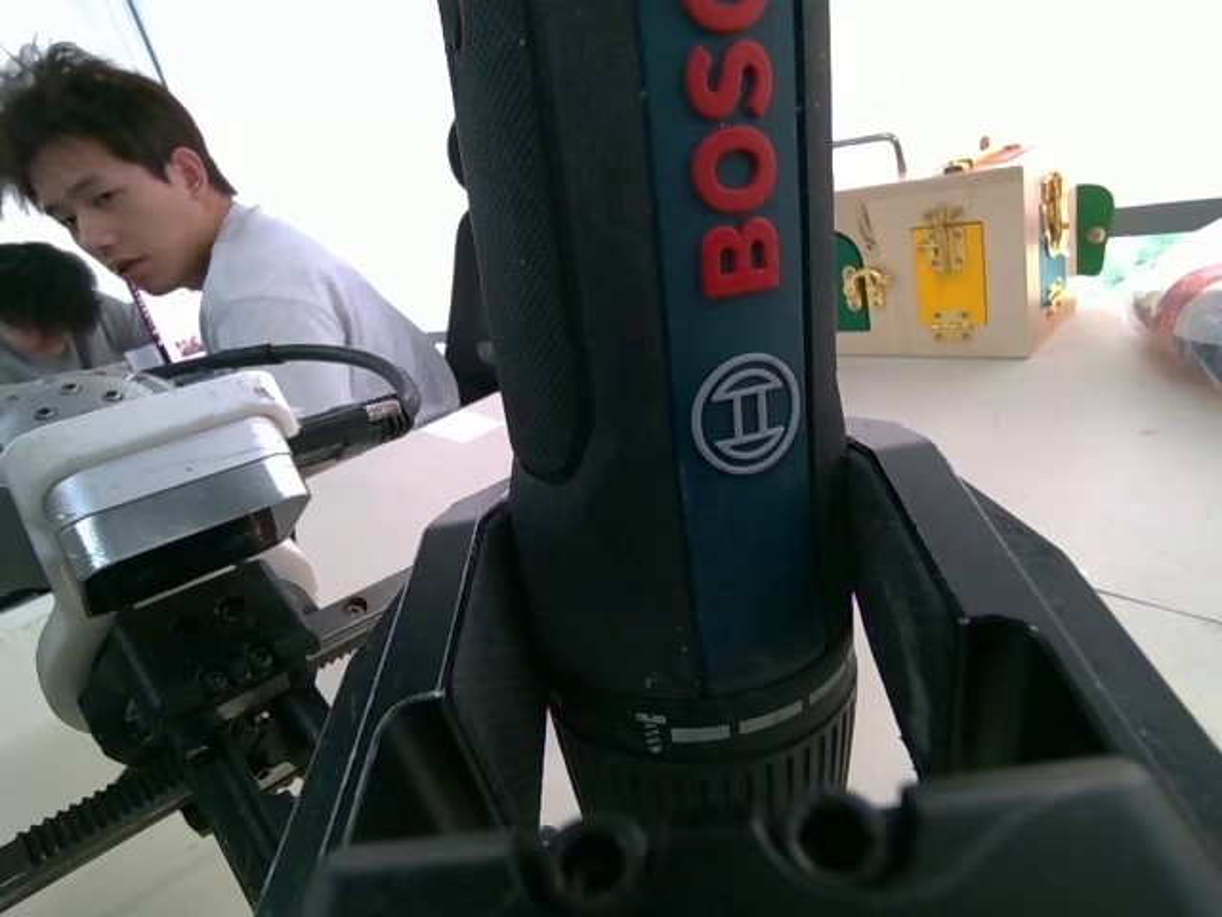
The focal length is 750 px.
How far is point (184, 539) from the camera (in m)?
0.124
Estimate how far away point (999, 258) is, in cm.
50.3
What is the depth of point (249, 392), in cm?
13.1
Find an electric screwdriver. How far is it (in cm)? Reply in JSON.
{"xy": [646, 142], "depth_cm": 6.0}
